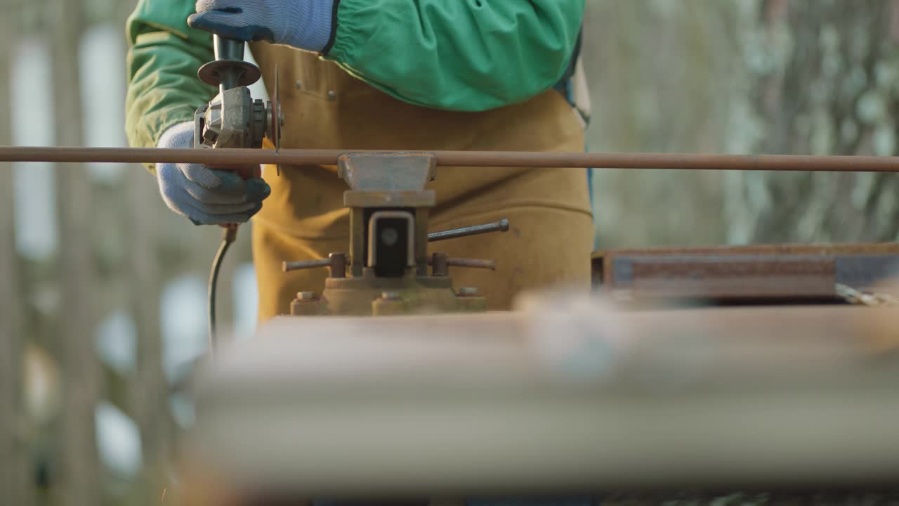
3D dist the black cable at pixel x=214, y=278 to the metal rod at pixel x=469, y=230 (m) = 0.5
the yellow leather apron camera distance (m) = 1.7
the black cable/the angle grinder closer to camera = angle grinder
